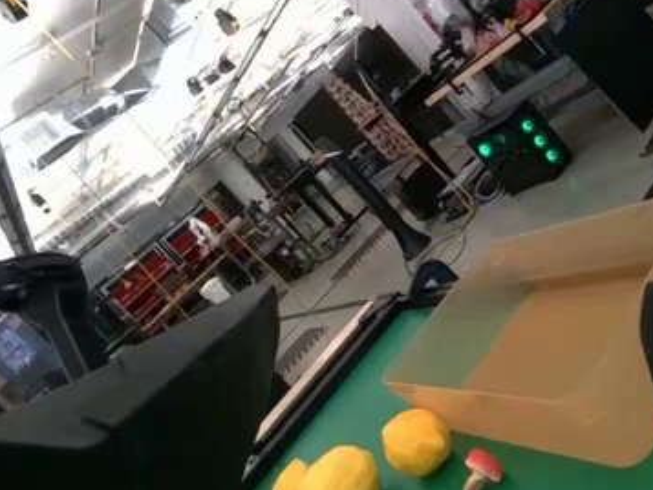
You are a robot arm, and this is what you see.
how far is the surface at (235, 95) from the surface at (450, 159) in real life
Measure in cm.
195
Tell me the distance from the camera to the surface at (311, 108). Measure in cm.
491
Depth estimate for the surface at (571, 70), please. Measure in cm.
313
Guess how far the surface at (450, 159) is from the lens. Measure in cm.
467
